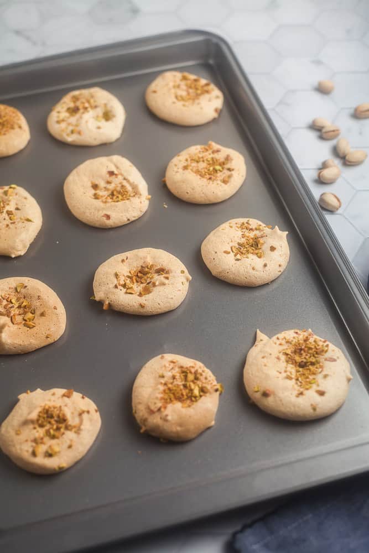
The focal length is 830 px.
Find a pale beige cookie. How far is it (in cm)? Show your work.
Position in the image: (296, 375)
Edge pixels: (245, 363), (347, 386)
Span in the image = sqrt((347 - 245)^2 + (386 - 363)^2) = 105 px
Real span ≈ 6.7 cm
Distance = focal length * real span / span in the image = 830 * 6.7 / 105 = 53.0 cm
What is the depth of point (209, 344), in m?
0.557
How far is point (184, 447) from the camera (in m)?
0.516
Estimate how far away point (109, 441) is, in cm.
51.9
